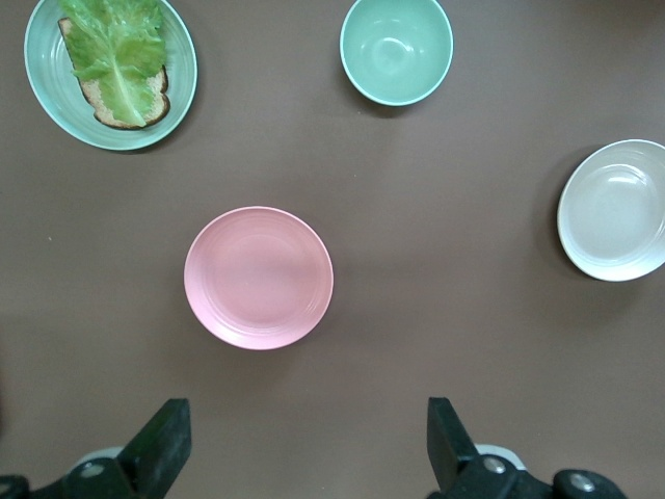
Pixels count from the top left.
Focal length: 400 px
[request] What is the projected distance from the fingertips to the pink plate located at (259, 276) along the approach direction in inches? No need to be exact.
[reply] The pink plate: 16 in.
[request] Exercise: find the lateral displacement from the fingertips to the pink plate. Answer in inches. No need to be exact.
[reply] My estimate is 4 in left.
